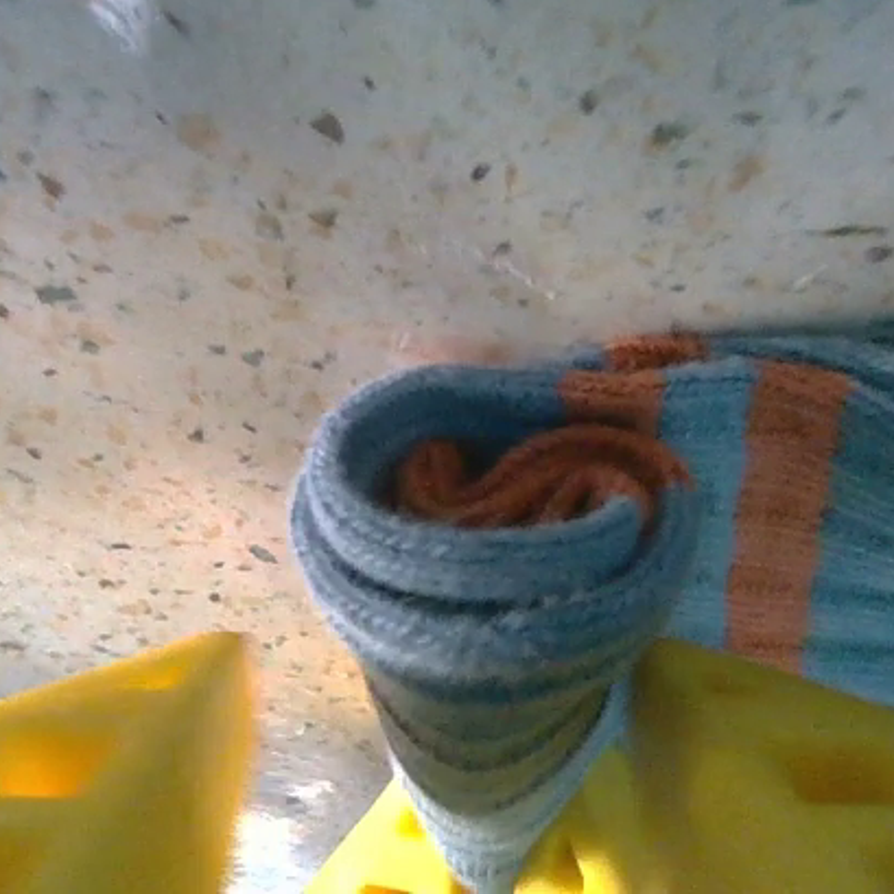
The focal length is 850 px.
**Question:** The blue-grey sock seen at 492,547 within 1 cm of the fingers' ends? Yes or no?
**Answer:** No.

